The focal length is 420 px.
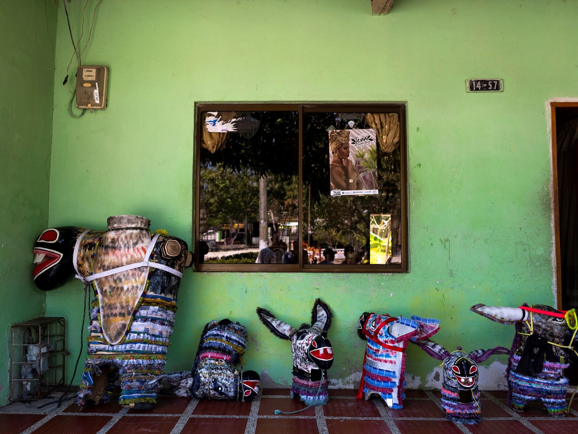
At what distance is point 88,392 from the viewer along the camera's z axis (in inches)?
116

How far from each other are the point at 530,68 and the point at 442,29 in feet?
2.69

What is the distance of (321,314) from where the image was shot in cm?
340

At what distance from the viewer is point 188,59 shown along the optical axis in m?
3.64

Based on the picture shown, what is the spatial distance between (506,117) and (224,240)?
2701 millimetres

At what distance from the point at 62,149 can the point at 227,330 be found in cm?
206

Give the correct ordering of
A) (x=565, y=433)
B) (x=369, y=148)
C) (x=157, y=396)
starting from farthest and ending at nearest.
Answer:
(x=369, y=148)
(x=157, y=396)
(x=565, y=433)

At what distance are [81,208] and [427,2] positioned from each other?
3424 mm

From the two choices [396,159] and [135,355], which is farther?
[396,159]

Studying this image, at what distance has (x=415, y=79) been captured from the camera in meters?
3.61

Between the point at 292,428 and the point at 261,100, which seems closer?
the point at 292,428

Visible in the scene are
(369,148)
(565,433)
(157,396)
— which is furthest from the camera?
(369,148)

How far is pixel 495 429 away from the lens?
270 cm

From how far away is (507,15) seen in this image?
3.63 meters

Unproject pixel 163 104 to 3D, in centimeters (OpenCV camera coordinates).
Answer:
(-107, -95, 361)

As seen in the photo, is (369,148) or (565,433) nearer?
(565,433)

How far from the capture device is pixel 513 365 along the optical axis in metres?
3.04

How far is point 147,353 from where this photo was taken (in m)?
2.95

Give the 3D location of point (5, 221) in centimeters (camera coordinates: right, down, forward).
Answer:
(-201, 3, 301)

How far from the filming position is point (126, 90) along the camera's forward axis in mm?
3622

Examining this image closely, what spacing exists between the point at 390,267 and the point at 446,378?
100 cm

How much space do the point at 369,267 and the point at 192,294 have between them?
1489mm

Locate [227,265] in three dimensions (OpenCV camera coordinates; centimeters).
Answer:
(-52, 41, 359)
